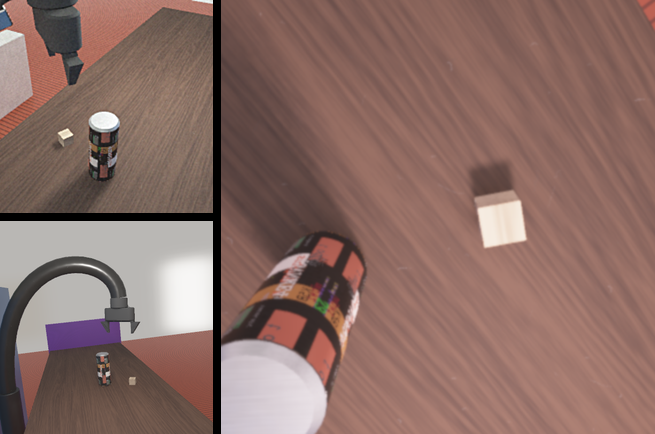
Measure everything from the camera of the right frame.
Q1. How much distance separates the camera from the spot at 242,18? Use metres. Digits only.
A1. 0.264

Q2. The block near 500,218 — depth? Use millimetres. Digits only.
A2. 276

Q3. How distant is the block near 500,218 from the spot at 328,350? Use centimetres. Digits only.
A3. 12.5

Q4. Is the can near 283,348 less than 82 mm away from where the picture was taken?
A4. Nope

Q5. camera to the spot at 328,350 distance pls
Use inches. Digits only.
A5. 7.9

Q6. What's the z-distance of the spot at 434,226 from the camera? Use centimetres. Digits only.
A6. 30.2

